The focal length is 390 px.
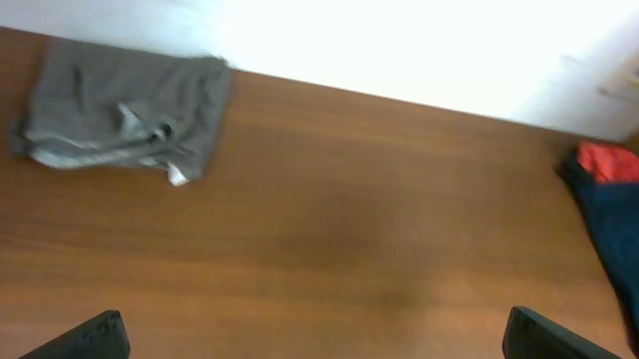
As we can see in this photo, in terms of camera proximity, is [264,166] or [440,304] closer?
[440,304]

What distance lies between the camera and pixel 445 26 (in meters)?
0.74

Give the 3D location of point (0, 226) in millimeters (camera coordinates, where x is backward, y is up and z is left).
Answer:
(-498, -62, 415)

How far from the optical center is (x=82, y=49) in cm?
66.7

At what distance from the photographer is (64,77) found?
615 mm

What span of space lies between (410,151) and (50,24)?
2.318 feet

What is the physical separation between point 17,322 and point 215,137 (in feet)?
1.24

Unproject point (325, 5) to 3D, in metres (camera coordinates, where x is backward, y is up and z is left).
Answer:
(-0.696, 0.308, -0.010)

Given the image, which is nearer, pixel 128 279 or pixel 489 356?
pixel 128 279

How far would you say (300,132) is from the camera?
0.74 metres

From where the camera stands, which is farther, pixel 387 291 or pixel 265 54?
pixel 265 54

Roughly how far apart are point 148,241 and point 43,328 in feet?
0.51

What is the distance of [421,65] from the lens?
813 mm

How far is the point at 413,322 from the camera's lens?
58.0cm

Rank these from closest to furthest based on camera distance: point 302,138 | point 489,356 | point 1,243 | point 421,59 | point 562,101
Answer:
1. point 1,243
2. point 489,356
3. point 302,138
4. point 421,59
5. point 562,101

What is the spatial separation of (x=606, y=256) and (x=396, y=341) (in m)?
0.51

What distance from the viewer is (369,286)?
1.952 feet

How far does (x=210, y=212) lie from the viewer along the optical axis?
0.59 meters

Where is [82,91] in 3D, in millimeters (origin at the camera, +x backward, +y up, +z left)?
(-606, 137, 370)

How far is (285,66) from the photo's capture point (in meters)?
0.80

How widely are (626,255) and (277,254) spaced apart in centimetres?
68.9

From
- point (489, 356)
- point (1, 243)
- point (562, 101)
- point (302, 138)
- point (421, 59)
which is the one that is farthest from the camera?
point (562, 101)

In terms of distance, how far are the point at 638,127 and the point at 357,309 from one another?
0.94 metres
